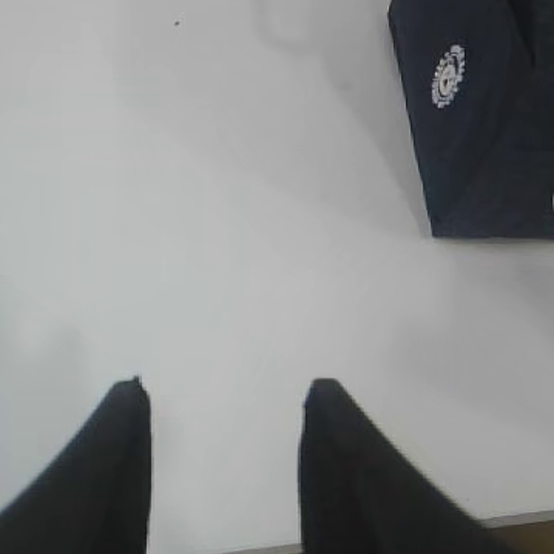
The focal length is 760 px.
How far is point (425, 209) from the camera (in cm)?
46.1
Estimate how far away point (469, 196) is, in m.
0.418
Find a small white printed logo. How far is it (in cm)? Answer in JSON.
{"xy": [446, 76], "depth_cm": 43.8}
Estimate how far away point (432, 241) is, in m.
0.448
